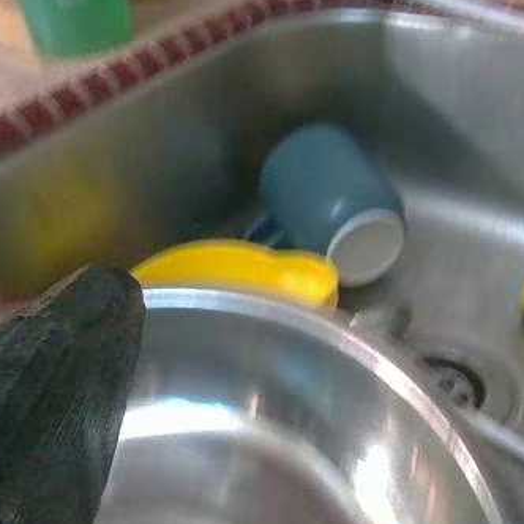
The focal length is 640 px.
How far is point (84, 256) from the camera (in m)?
0.35
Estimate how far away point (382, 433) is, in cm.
13.6
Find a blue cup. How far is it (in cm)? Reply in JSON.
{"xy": [336, 209], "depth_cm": 39.7}
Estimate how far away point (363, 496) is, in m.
0.14
